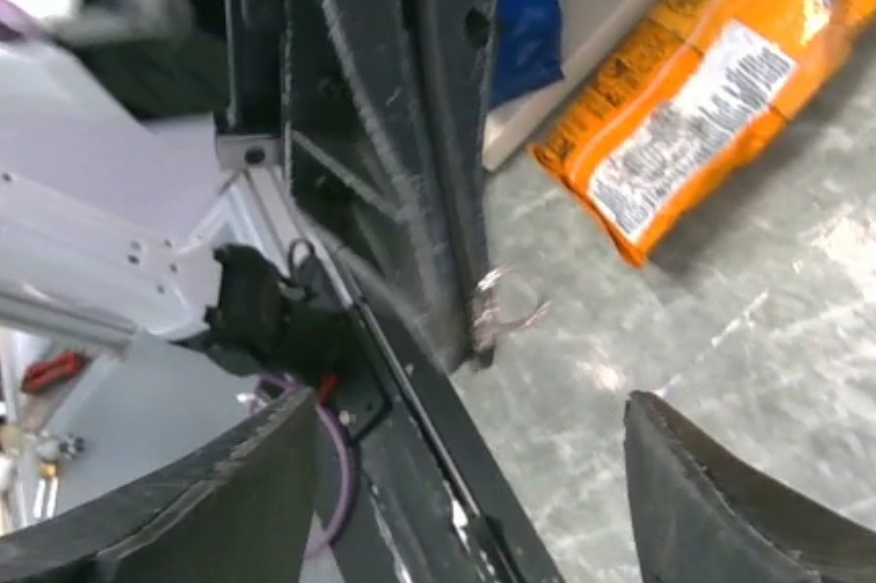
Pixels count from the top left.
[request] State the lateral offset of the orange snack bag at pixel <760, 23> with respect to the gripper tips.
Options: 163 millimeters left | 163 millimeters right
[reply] 163 millimeters right
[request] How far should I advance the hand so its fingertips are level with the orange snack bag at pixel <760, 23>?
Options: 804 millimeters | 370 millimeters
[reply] 370 millimeters
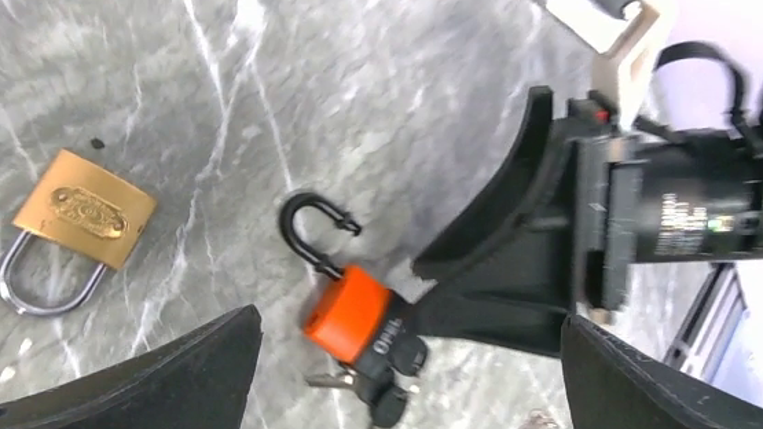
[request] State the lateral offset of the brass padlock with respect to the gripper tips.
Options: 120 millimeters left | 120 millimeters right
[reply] 120 millimeters left
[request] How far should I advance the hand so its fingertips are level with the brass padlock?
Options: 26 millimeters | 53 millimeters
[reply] 53 millimeters
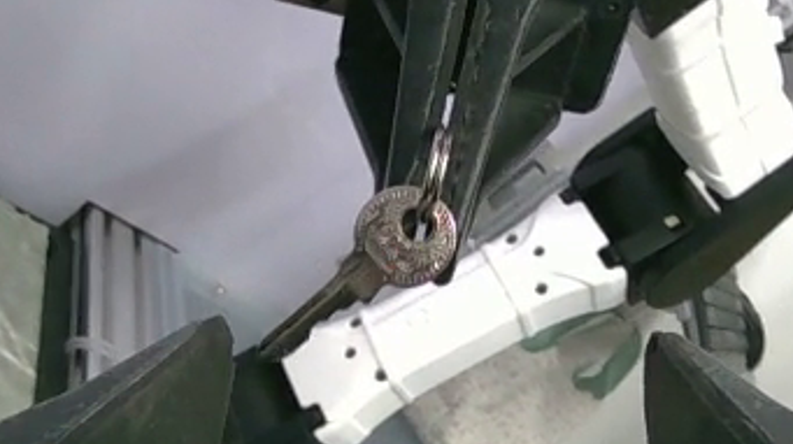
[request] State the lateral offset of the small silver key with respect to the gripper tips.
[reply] 7 millimeters left
